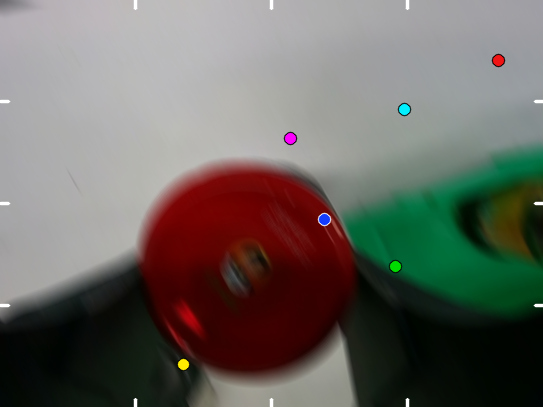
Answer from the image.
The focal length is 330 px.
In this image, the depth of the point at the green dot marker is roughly 29.8 centimetres.
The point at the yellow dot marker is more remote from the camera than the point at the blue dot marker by 12.0 centimetres.
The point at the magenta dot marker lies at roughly 30.8 centimetres from the camera.
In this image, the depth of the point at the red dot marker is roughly 28.3 centimetres.
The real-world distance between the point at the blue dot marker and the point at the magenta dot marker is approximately 22.3 centimetres.
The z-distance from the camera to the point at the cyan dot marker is 29.4 centimetres.
